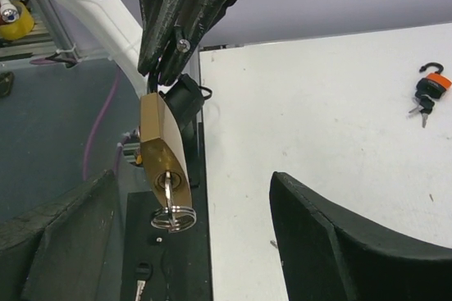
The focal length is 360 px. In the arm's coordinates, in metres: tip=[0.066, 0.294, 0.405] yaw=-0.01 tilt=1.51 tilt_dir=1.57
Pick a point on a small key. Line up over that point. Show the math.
Small key: pixel (142, 272)
Where the gripper would land: (192, 178)
Gap right in the picture ≈ -0.131 m
Gap up in the picture ≈ 0.075 m (measured in the arm's xy plane; from this camera angle, the point appears below the landing spot)
Picture right, in the arm's axes = (cos(yaw), sin(yaw)) = (cos(-0.01), sin(-0.01)) = (1.000, -0.010)
Picture up, in the arm's axes = (-sin(yaw), cos(yaw)) = (0.010, 1.000)
Move = gap right × picture right + gap up × picture up = -0.131 × (1.000, -0.010) + 0.075 × (0.010, 1.000) = (-0.130, 0.076) m
New position = tip + move = (0.066, 0.294) + (-0.130, 0.076) = (-0.064, 0.370) m
Distance to move = √((-0.130)² + 0.076²) = 0.151 m
Lined up to begin with (within 0.02 m)? 0.151 ≥ 0.02, so no
